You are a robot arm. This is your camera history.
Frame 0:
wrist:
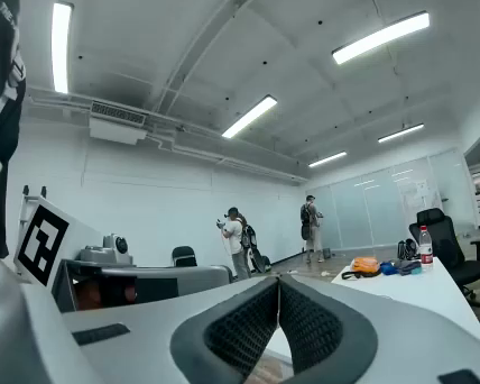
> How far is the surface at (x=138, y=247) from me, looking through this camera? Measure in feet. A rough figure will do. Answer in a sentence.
It's roughly 10 feet from the lens.
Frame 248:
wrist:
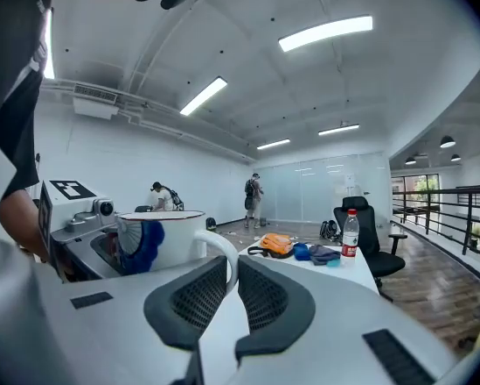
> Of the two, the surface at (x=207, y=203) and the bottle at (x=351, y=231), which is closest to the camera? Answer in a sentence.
Pretty sure it's the bottle at (x=351, y=231).
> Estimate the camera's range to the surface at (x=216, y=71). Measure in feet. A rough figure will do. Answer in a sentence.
It's about 7 feet away.
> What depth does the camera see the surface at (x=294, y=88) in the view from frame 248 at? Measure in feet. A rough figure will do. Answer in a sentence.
I'd say 9 feet.
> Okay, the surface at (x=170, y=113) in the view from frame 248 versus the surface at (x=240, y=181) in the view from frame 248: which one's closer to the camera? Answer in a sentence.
It looks like the surface at (x=170, y=113) in the view from frame 248 is nearer.
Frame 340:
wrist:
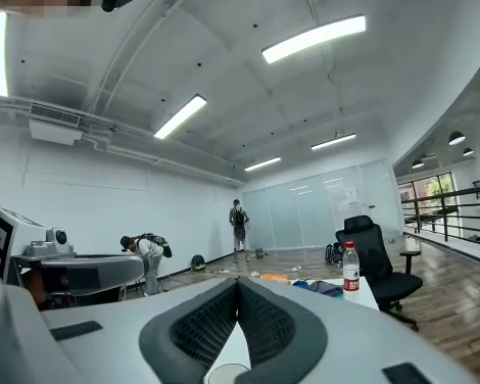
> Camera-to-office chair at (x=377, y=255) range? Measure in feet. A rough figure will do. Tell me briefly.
Maybe 4 feet.
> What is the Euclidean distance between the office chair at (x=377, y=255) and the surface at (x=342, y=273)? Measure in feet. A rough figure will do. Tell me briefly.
Roughly 5 feet in a straight line.
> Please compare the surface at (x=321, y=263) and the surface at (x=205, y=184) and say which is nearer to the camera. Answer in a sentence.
It looks like the surface at (x=321, y=263) is nearer.
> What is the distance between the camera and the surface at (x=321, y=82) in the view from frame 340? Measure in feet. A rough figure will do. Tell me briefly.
Looks like 9 feet.
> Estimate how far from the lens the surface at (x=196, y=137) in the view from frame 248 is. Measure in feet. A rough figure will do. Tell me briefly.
About 12 feet.
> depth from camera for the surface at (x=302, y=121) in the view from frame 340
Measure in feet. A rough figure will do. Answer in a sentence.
I'd say 14 feet.
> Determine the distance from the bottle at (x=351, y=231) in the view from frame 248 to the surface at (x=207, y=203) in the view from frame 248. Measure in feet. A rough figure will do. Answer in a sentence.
I get 15 feet.
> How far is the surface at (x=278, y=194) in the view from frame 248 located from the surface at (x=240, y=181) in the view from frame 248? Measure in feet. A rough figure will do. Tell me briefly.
Looks like 6 feet.
